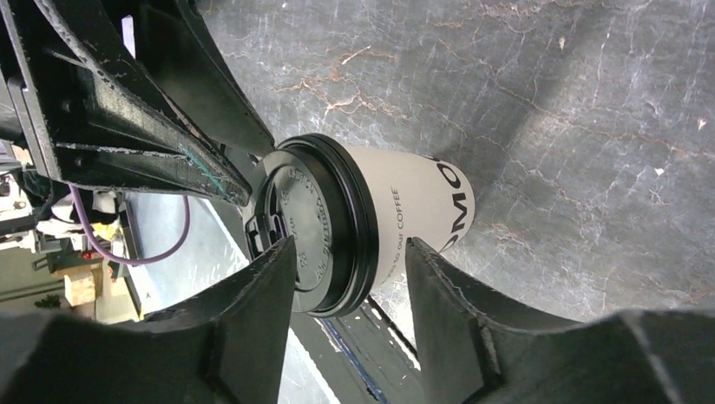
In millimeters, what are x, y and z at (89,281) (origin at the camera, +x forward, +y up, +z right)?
(4580, -985, -3322)

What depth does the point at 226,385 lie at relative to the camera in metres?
0.067

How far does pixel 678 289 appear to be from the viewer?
17.2cm

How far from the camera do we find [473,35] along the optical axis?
0.230 metres

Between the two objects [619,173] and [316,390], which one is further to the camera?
[316,390]

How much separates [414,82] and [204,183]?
16.2 cm

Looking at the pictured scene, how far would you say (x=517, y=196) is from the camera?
22.1cm

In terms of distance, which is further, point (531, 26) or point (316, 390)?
point (316, 390)

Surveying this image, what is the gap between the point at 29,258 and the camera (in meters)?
4.240

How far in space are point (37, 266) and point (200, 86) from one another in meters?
5.565

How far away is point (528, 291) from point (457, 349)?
170 millimetres

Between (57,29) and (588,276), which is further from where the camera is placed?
(588,276)

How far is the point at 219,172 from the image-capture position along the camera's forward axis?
169 mm

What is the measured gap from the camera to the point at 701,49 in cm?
15.9

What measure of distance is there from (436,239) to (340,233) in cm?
7.1

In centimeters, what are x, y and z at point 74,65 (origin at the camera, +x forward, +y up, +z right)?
(14.0, 5.2, -10.7)

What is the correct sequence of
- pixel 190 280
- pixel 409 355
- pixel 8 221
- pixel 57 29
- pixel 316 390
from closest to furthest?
pixel 57 29 → pixel 409 355 → pixel 316 390 → pixel 190 280 → pixel 8 221

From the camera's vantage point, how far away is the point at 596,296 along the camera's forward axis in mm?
196

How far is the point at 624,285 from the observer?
7.37 inches

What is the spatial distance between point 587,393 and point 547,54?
20.6 centimetres

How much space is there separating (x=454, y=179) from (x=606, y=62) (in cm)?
9.4

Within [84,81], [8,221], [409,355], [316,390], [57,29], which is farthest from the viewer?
[8,221]

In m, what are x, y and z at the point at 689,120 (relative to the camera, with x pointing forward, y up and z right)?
(0.164, 0.035, 0.145)
